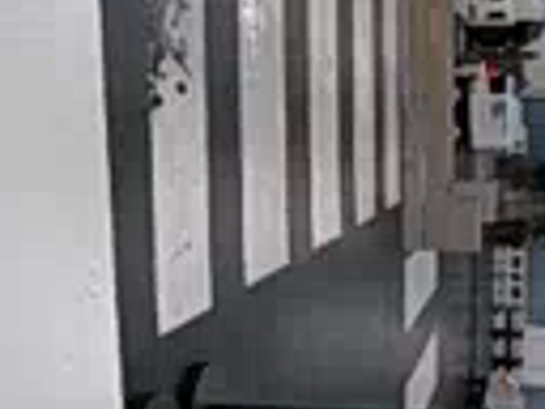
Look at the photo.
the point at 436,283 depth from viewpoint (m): 8.56
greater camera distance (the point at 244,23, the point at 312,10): point at 312,10
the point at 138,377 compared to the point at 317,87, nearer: point at 138,377
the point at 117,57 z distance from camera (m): 2.31
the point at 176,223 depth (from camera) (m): 2.66
